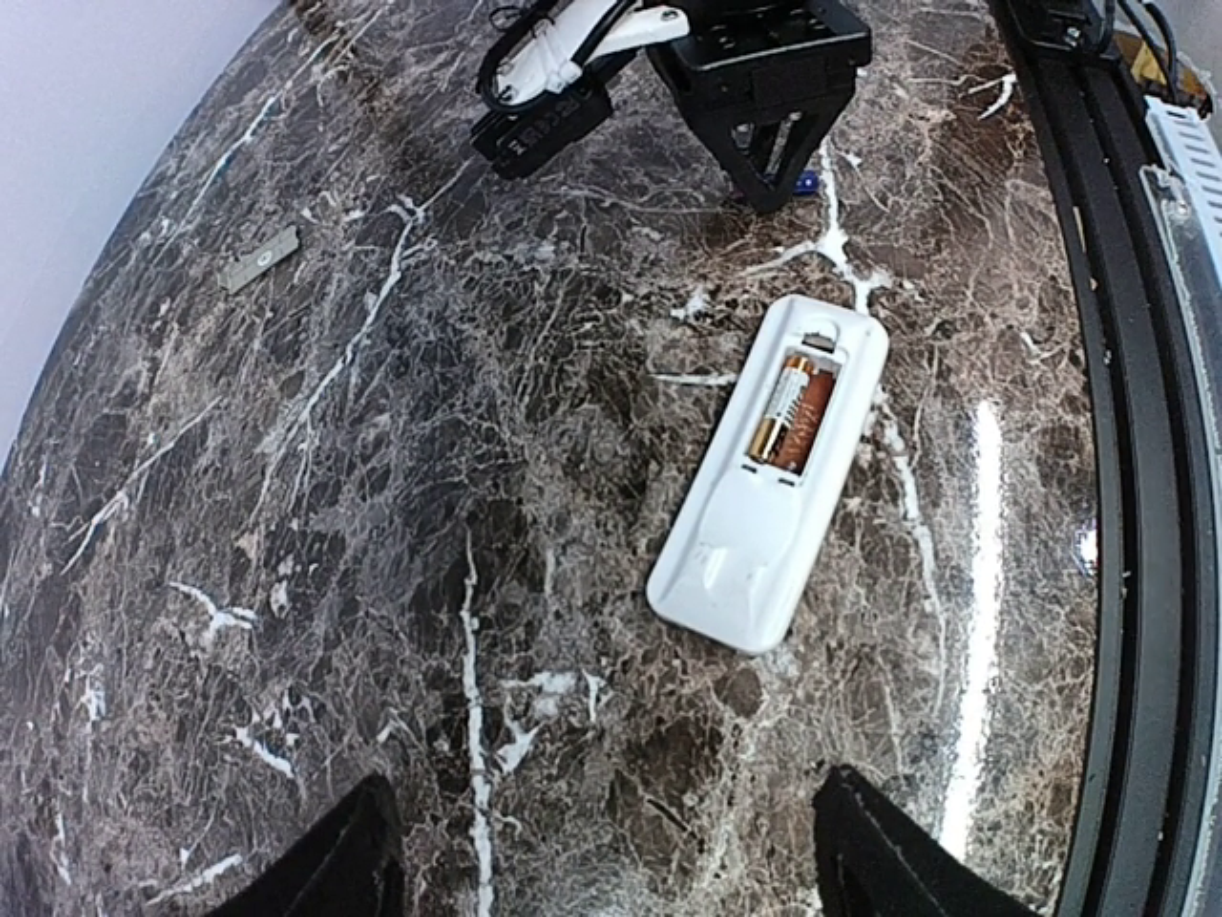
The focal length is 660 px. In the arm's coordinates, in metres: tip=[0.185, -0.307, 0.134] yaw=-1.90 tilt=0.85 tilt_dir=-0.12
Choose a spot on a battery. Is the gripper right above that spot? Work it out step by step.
Battery: pixel (795, 377)
Going straight down, the gripper lands at: (693, 764)
Gap right in the image ≈ 0.046 m
Gap up in the image ≈ 0.130 m
Image right, in the arm's axes = (cos(yaw), sin(yaw)) = (cos(-1.90), sin(-1.90)) = (-0.323, -0.946)
Image up, in the arm's axes = (-sin(yaw), cos(yaw)) = (0.946, -0.323)
Move = gap right · image right + gap up · image up = 0.046 · (-0.323, -0.946) + 0.130 · (0.946, -0.323) = (0.108, -0.086) m
Target = tip + move = (0.185, -0.307) + (0.108, -0.086) = (0.293, -0.393) m
Length of the move = √(0.108² + (-0.086)²) = 0.138 m
Lined up (within 0.02 m)? 0.138 ≥ 0.02, so no
